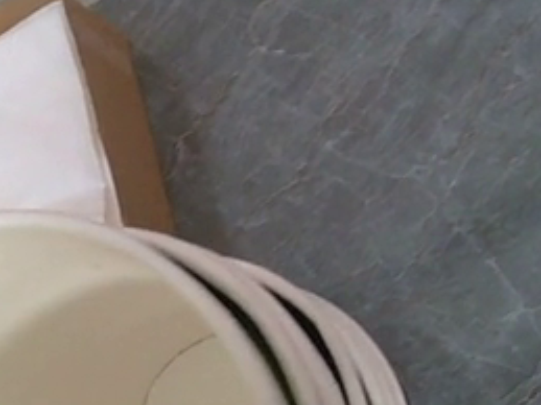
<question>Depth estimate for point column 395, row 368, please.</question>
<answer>~30.6 cm</answer>
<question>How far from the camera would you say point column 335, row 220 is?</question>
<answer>~32.4 cm</answer>
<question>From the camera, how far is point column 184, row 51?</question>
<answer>~36.1 cm</answer>
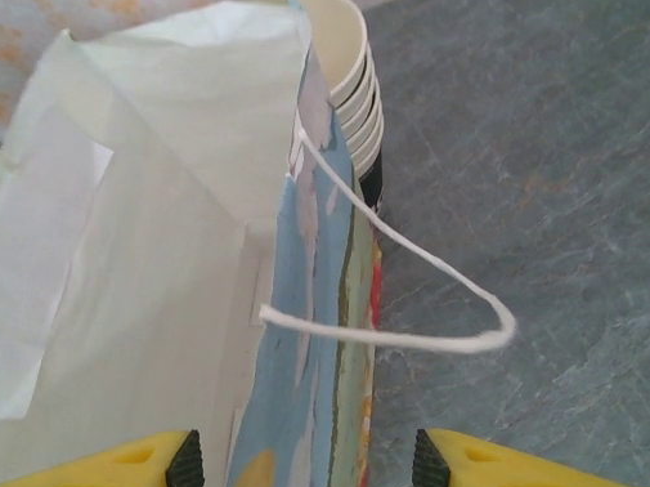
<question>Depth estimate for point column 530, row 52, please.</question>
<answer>~48.6 cm</answer>
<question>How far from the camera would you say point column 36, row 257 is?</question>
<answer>~21.3 cm</answer>
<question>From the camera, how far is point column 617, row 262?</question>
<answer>~39.0 cm</answer>
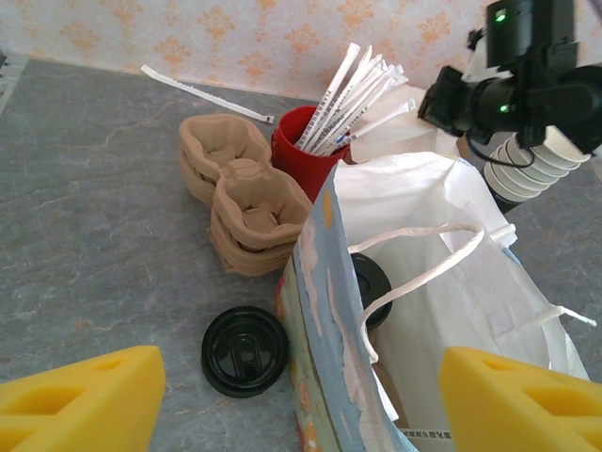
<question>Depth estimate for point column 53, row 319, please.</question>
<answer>~40.6 cm</answer>
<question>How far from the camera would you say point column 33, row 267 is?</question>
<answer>~43.0 cm</answer>
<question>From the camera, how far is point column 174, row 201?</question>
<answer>~51.8 cm</answer>
